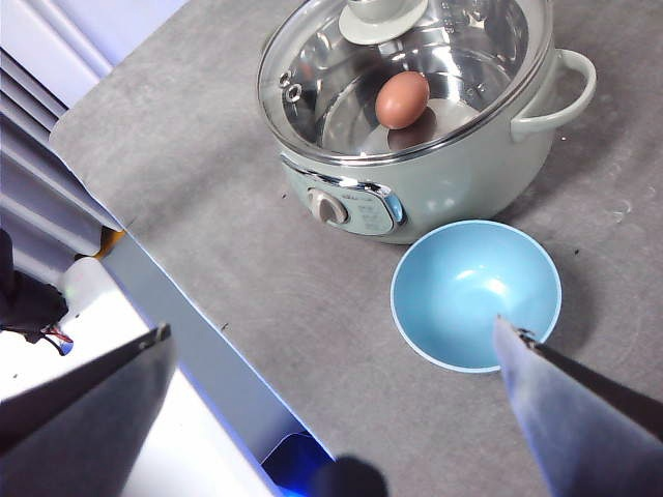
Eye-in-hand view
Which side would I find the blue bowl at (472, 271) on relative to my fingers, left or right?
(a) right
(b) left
a
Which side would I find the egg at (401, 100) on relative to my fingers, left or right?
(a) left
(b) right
b
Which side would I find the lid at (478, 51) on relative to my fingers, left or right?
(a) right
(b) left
a
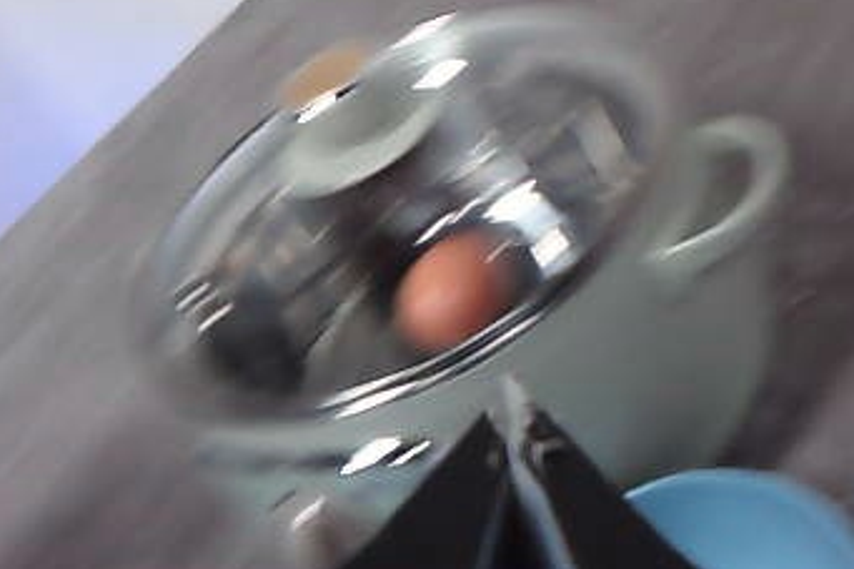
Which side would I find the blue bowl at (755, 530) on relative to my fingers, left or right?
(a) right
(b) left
a
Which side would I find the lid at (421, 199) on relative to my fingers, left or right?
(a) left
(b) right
a
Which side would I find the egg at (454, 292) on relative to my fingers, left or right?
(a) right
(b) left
b
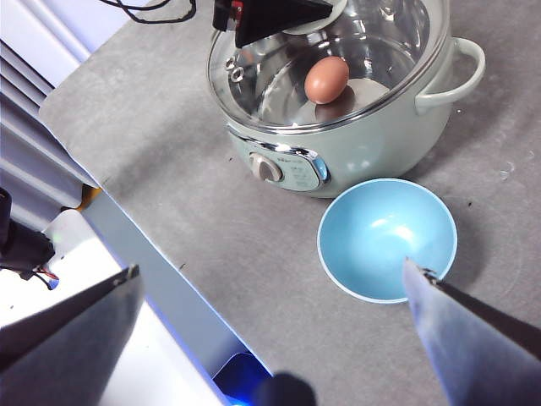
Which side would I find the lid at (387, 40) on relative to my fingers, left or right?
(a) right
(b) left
a
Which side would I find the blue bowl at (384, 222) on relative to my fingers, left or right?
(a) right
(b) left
a
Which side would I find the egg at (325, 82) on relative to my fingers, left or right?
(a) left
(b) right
b
